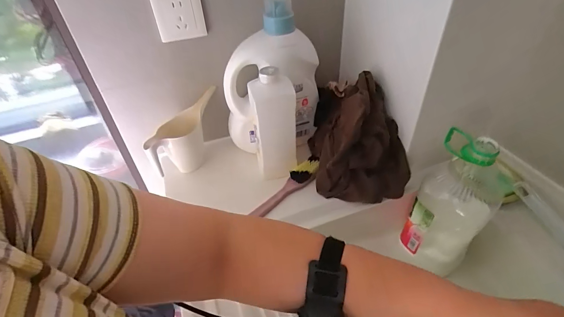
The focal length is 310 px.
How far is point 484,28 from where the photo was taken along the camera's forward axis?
18.57 inches

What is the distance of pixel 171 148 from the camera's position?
63.3 centimetres

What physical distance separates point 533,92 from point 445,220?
28.0 cm

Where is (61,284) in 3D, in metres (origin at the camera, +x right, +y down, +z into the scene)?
(-0.133, 0.076, 0.187)

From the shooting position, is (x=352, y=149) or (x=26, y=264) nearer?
(x=26, y=264)

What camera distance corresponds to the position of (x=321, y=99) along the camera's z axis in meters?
0.65

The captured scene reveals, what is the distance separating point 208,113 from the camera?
0.87 metres

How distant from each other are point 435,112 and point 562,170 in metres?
0.29

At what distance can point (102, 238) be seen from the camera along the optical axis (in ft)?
0.71

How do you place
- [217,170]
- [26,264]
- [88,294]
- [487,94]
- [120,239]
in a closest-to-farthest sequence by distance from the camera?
[26,264] → [88,294] → [120,239] → [487,94] → [217,170]

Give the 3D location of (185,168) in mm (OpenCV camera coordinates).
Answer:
(-213, 22, 686)

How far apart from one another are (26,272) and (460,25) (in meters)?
0.56

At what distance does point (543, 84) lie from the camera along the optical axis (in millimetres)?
543

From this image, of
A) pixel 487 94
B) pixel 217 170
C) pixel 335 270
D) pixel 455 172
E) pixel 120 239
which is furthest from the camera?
pixel 217 170

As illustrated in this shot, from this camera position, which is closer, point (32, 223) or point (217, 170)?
point (32, 223)

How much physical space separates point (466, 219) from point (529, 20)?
32.4 centimetres

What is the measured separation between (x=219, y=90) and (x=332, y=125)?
0.969 feet

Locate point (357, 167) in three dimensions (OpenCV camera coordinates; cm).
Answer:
(14.5, 1.8, 59.1)

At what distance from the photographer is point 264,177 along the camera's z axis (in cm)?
65.8

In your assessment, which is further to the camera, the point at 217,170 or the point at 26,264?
the point at 217,170

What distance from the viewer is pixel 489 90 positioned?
1.805 ft

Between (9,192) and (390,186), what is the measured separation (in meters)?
0.56

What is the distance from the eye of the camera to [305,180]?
0.63m
